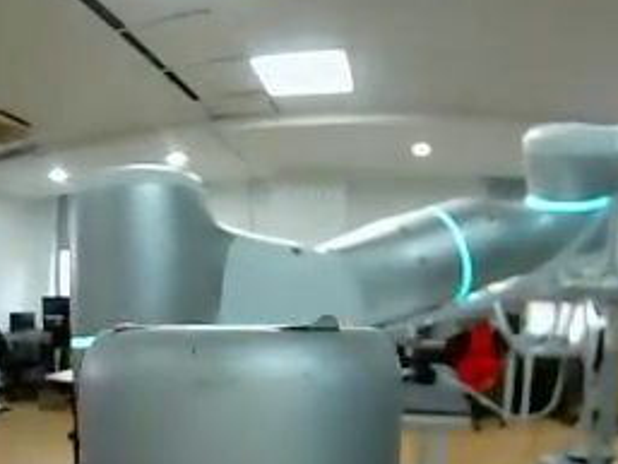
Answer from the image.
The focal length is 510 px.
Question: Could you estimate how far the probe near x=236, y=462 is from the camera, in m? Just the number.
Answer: 0.07

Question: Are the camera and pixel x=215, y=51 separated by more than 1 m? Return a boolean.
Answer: true

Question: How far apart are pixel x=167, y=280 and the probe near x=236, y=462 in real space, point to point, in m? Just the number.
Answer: 0.25

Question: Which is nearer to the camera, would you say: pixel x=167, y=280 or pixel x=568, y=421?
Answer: pixel x=167, y=280

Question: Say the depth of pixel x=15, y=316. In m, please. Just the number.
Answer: 4.86

